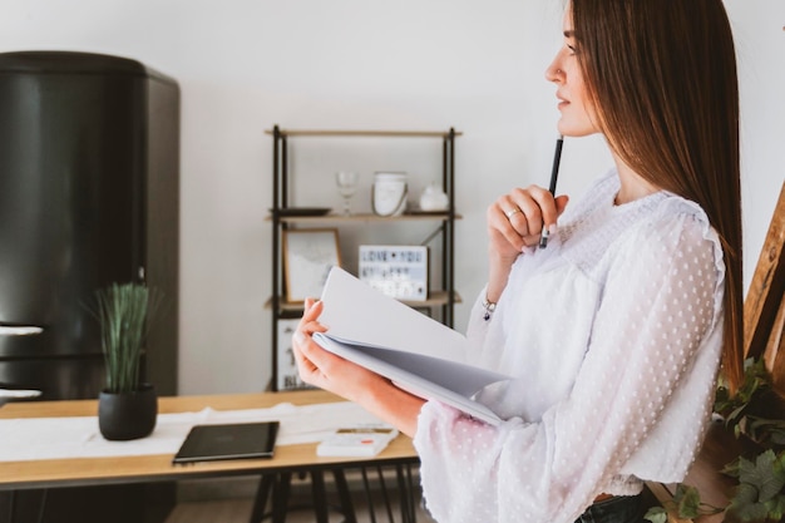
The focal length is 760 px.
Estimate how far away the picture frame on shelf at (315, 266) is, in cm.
349.0
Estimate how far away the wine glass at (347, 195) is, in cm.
343.8
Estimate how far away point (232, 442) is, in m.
1.843
